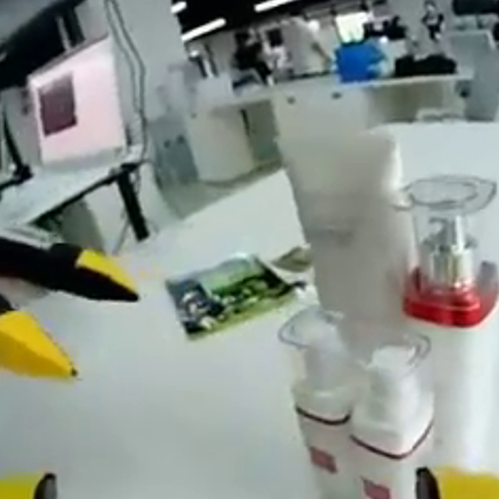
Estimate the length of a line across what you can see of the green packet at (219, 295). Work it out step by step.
True size: about 12.6 cm
Opposite edges: (176, 312), (280, 273)
Size in the image = sqrt((280 - 176)^2 + (312 - 273)^2) = 111 px
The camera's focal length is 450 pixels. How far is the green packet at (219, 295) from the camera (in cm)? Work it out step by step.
Distance = focal length * true size / size in the image = 450 * 12.6 / 111 = 51.1 cm
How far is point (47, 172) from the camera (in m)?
0.950
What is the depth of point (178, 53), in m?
4.174
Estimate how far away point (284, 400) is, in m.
0.326
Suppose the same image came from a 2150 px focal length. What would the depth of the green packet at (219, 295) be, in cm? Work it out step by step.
Distance = focal length * true size / size in the image = 2150 * 12.6 / 111 = 244.1 cm
